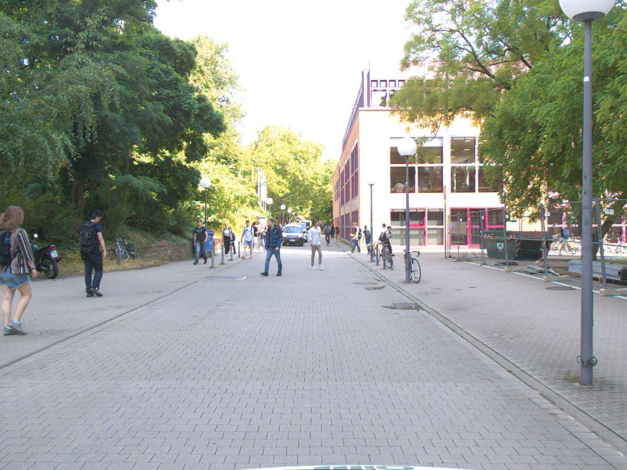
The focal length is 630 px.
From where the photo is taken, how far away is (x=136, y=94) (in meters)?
24.8

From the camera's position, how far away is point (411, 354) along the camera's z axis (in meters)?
7.85

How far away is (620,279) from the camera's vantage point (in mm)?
16307

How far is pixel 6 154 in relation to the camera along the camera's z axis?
1480cm

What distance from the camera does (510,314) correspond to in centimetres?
1091

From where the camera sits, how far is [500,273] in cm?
1927

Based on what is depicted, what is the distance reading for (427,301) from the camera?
43.7 ft

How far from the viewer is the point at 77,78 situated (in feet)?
55.5

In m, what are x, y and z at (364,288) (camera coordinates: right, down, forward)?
(1.36, 1.35, 16.84)

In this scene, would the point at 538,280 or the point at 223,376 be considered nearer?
the point at 223,376

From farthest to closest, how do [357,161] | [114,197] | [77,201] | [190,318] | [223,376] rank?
[357,161]
[114,197]
[77,201]
[190,318]
[223,376]

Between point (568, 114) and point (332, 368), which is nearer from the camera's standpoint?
point (332, 368)

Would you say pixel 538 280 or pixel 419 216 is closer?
pixel 538 280

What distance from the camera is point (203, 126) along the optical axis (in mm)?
28935

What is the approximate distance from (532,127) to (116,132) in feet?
45.7

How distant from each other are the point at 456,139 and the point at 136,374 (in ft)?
136

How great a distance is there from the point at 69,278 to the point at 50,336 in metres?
9.90

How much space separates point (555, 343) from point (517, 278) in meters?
9.39

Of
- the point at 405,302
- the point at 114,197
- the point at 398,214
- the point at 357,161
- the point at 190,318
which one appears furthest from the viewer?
the point at 398,214

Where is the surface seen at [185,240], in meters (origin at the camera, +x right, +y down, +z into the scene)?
(-6.38, 0.25, 31.73)

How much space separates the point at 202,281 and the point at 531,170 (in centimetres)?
1089

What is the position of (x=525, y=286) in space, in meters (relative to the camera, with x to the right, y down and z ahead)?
(5.17, 1.20, 15.32)

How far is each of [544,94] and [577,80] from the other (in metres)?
1.01
